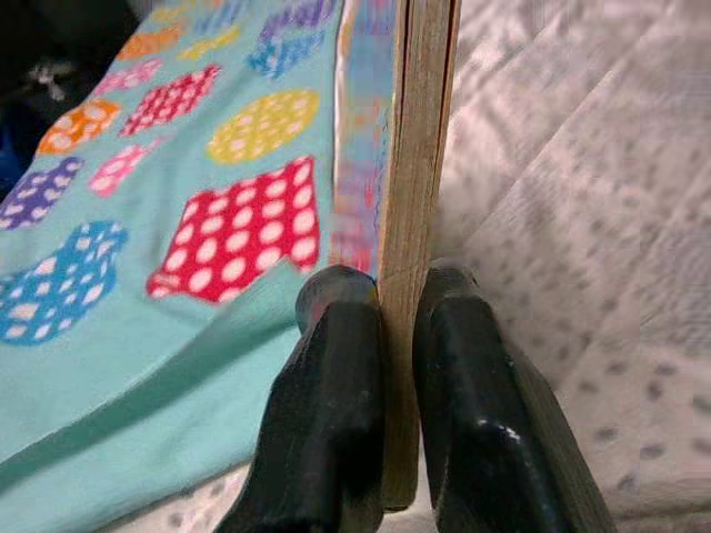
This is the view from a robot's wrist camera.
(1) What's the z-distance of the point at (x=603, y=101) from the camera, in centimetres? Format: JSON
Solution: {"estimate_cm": 35.2}
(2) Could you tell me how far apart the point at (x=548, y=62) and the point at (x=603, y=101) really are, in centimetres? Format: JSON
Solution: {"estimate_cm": 9.0}
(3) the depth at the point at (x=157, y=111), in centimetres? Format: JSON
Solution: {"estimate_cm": 64.7}
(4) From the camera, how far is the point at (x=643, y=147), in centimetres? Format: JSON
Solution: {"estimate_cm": 30.6}
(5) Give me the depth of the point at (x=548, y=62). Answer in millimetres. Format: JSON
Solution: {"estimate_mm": 417}
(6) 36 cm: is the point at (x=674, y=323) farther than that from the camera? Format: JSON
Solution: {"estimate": false}
